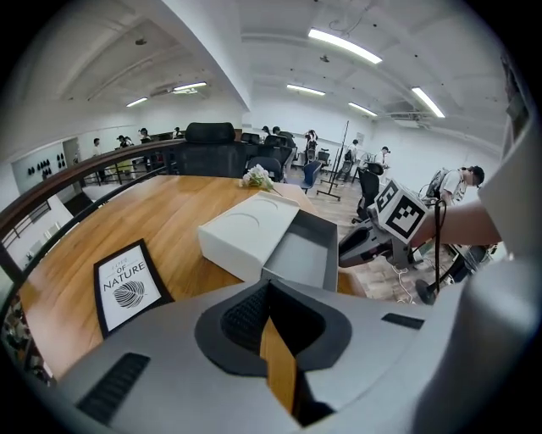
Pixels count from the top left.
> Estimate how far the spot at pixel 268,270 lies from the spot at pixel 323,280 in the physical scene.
approx. 0.136 meters
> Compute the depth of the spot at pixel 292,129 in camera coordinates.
approx. 4.198 meters
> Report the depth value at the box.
approx. 0.230 meters
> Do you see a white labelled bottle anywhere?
no
